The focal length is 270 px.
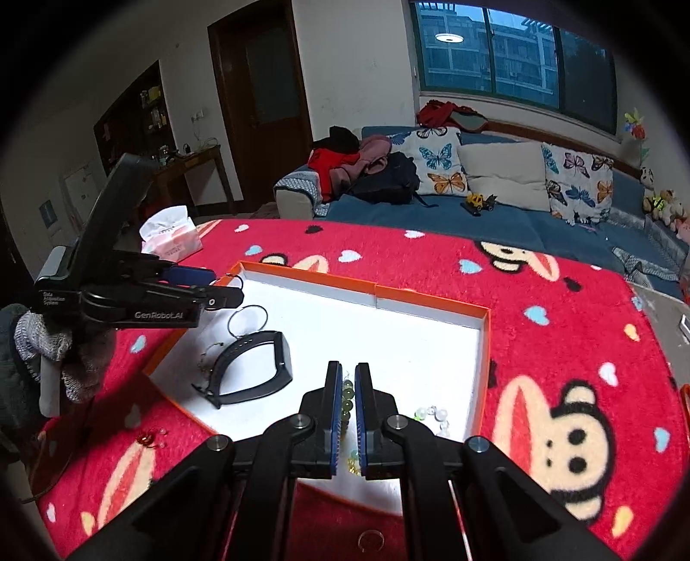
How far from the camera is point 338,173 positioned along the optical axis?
4.208 feet

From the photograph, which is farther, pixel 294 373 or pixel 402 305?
pixel 402 305

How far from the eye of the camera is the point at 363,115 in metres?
1.58

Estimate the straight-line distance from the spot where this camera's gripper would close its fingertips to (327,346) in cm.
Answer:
12.2

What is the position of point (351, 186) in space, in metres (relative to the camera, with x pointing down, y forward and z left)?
(-0.614, 1.362, -0.033)

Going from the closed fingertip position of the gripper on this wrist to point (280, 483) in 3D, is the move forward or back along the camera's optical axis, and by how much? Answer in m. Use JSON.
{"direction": "back", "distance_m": 0.073}

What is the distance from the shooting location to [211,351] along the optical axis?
0.26 meters

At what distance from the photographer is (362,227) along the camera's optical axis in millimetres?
430

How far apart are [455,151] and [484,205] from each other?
0.43 metres

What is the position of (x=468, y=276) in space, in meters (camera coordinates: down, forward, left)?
(-0.028, 0.306, -0.154)

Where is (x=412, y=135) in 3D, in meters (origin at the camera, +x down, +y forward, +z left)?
(-1.007, 1.383, -0.414)

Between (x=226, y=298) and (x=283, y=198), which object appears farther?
(x=283, y=198)

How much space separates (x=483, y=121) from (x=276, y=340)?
192.7 cm

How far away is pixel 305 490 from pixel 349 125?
6.773 feet

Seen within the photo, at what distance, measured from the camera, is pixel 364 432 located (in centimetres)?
8.3

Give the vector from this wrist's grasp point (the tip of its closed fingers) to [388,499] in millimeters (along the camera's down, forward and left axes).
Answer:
(103, 15, -29)

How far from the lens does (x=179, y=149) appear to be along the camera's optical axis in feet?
6.51

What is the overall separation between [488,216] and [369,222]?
1.998 ft

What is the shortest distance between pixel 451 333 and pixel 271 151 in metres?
2.52

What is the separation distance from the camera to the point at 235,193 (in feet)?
7.82

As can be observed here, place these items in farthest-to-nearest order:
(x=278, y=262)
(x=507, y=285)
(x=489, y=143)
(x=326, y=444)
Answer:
(x=489, y=143) → (x=278, y=262) → (x=507, y=285) → (x=326, y=444)

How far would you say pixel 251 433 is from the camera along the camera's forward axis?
0.19 meters

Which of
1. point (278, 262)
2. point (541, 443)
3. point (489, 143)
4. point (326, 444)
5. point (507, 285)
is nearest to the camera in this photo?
point (326, 444)

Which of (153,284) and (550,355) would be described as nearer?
(153,284)

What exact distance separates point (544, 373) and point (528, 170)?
1608mm

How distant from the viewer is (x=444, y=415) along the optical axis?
0.605 ft

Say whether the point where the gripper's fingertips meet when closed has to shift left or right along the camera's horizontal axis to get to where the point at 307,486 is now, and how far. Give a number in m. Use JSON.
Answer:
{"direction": "left", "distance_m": 0.027}
